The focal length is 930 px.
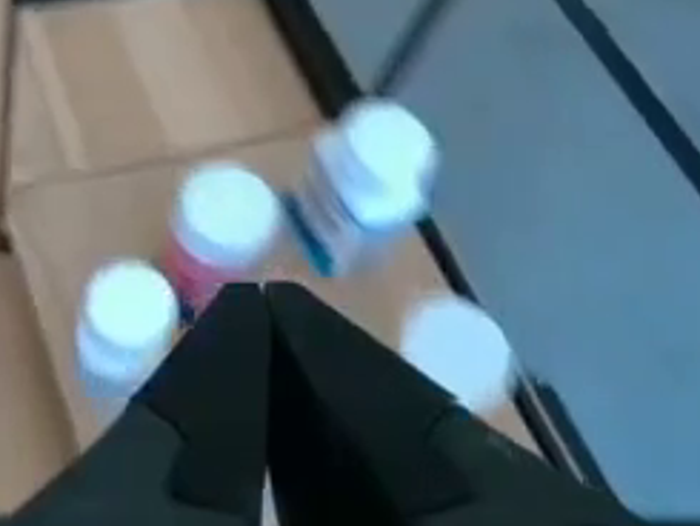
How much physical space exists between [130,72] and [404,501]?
19.36 inches

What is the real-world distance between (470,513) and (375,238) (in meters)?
0.34

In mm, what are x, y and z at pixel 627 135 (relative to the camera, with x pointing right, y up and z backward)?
(529, 255, -1943)

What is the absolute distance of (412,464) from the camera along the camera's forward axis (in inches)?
2.70

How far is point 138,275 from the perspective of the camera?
0.34 m

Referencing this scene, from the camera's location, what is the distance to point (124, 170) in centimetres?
44.5

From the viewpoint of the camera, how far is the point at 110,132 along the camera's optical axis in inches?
19.55

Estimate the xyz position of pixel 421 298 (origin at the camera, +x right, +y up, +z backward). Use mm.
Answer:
(32, -16, -464)

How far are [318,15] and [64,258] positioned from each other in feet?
0.84

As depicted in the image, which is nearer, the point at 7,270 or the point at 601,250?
the point at 7,270

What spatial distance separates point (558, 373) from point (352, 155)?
1.25 metres

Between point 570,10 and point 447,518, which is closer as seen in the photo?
point 447,518

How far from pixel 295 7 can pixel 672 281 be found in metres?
1.36

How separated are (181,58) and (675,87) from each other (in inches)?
68.66

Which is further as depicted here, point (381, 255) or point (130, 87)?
point (130, 87)

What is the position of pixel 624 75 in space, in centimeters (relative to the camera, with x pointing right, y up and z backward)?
(55.4, 39.3, -203.8)

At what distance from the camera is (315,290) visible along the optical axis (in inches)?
17.38

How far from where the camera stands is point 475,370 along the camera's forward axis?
45.0 centimetres

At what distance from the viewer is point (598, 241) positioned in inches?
69.52

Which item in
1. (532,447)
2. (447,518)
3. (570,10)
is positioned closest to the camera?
(447,518)

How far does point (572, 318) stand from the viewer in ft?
5.42

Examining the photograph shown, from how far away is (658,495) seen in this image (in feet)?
5.03

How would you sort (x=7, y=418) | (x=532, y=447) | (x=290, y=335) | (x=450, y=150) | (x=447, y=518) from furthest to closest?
1. (x=450, y=150)
2. (x=532, y=447)
3. (x=7, y=418)
4. (x=290, y=335)
5. (x=447, y=518)
